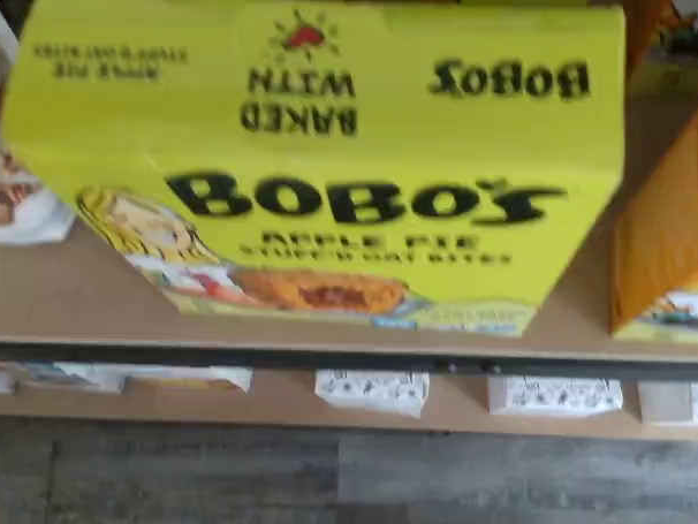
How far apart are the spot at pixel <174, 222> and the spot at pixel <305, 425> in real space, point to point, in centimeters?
84.5
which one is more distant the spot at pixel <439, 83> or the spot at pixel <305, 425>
spot at pixel <305, 425>
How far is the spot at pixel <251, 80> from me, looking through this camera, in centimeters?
17.6
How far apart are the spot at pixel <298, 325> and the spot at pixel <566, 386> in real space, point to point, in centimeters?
51.8
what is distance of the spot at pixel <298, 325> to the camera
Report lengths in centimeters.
31.2
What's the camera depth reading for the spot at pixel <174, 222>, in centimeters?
21.1
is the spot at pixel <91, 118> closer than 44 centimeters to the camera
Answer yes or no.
yes
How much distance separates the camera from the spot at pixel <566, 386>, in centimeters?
74.9
